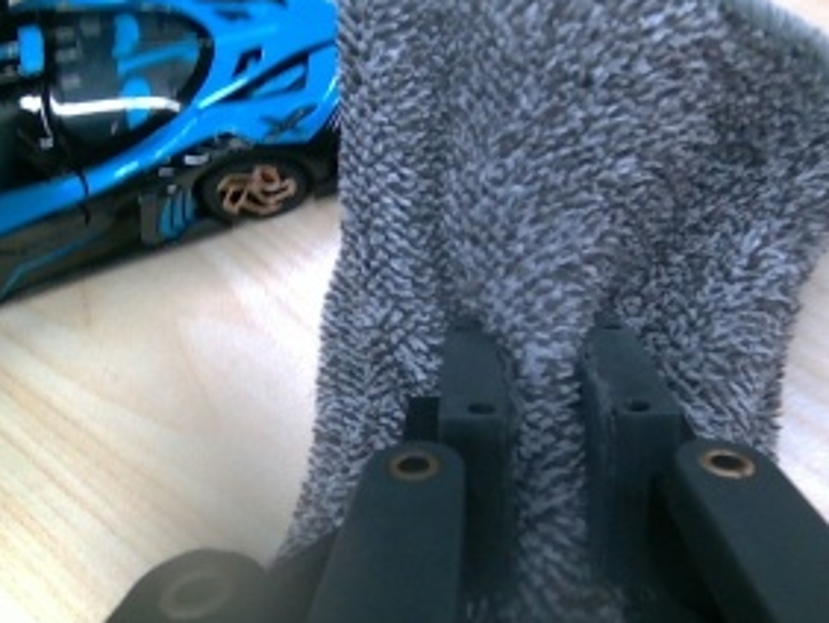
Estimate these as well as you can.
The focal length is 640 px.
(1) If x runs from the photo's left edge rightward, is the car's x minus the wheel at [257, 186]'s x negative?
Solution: yes
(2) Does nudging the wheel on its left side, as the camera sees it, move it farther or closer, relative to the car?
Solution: farther
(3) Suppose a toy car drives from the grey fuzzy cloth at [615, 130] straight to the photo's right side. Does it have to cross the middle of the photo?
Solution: no
